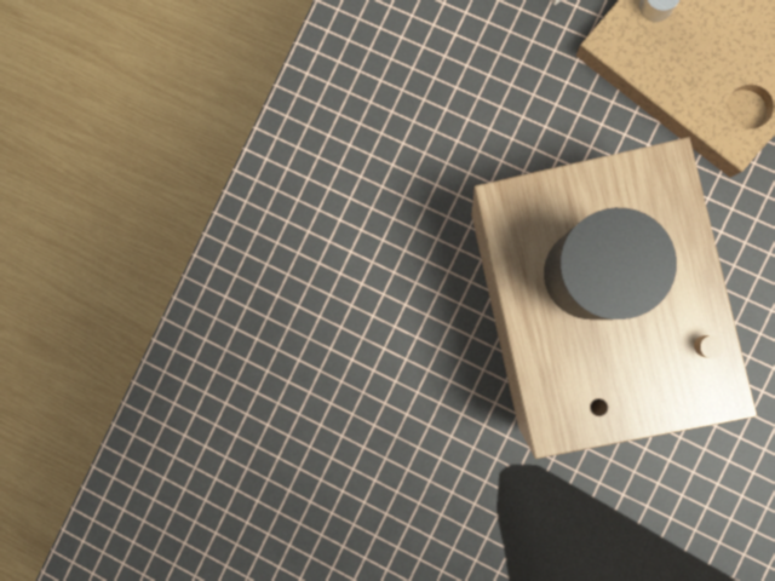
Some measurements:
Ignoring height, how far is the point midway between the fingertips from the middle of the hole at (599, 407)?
8.5 cm
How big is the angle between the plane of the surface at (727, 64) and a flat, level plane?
0 deg
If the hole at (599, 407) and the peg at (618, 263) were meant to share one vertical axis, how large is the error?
5.1 cm
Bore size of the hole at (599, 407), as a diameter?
0.7 cm
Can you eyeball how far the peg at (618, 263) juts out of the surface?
4.8 cm
